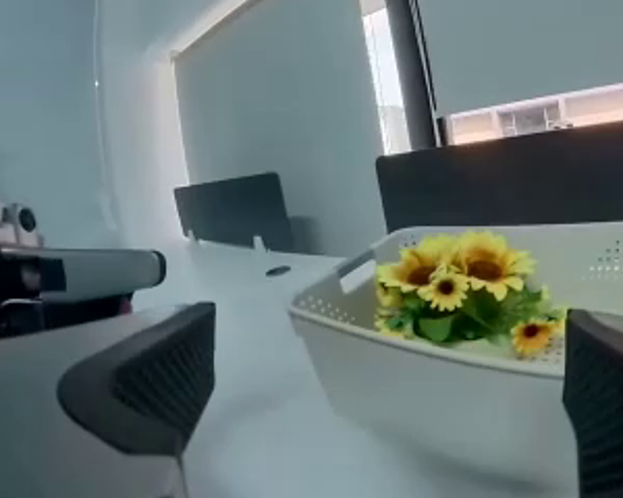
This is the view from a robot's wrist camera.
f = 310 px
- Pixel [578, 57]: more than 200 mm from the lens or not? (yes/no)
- yes
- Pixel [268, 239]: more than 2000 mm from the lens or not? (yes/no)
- no
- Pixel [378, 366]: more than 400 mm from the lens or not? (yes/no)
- no
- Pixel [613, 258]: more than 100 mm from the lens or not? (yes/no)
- yes
